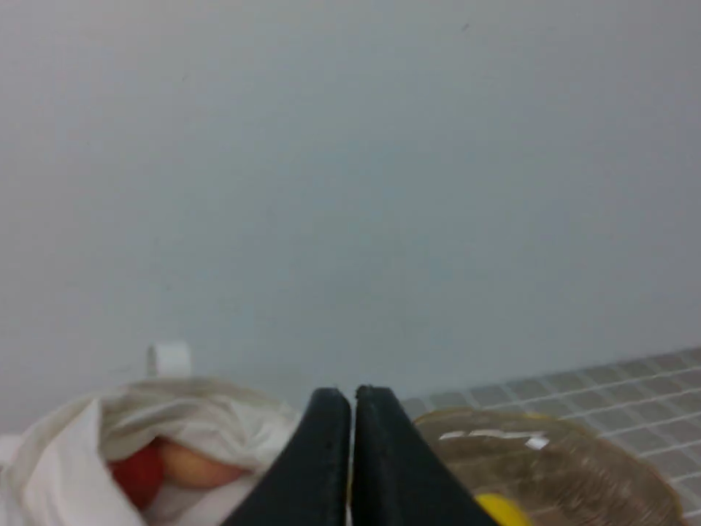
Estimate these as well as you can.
The spot at (138, 256) is how far from the camera?
A: 27.0 cm B: 13.0 cm C: 56.3 cm
Answer: C
Camera-to-spot at (420, 159) range?
A: 61.5 cm B: 28.2 cm C: 13.0 cm
Answer: A
Tell me how far it is between the spot at (420, 159) and the spot at (464, 201).
A: 3.6 cm B: 12.2 cm C: 6.6 cm
Answer: C
What is the depth value of the spot at (293, 360)?
A: 426.5 cm B: 226.7 cm C: 64.1 cm D: 120.6 cm
Answer: C
how far away is the spot at (149, 67) from the camera in this shot
A: 51.6 cm B: 101.7 cm
Answer: A
Estimate the distance that separates the spot at (623, 42) and the spot at (0, 207).
A: 57.9 cm B: 14.4 cm C: 28.8 cm D: 7.1 cm
Answer: A
Give me the direct distance from the spot at (293, 360) to the spot at (149, 67).
A: 20.8 cm B: 29.5 cm
Answer: B
Let me know the depth of the spot at (464, 201).
A: 35.3 cm B: 64.5 cm C: 19.4 cm
Answer: B
